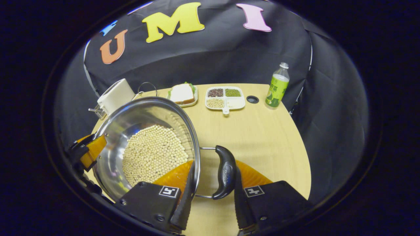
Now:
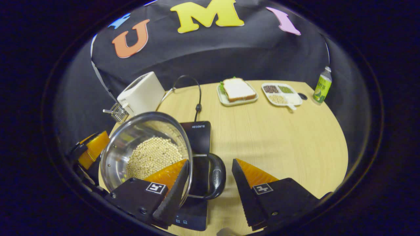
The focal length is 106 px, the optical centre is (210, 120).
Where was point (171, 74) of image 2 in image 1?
[141, 79]
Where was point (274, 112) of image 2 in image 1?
[207, 116]
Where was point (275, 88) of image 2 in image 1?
[221, 91]
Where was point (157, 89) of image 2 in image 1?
[127, 93]
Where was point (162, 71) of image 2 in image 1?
[135, 76]
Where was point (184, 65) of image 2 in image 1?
[150, 71]
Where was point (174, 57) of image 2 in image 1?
[142, 64]
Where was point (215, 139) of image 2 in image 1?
hidden
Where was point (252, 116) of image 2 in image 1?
hidden
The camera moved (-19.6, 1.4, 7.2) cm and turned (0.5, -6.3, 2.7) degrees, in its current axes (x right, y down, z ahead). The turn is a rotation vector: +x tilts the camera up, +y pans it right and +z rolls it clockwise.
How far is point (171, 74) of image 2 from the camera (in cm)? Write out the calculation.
Match in image 1: (141, 79)
Lens distortion: too large to triangulate
Estimated depth: about 54.9 cm
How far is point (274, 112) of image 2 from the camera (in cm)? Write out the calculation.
Match in image 1: (207, 116)
Lens distortion: too large to triangulate
Estimated depth: about 32.1 cm
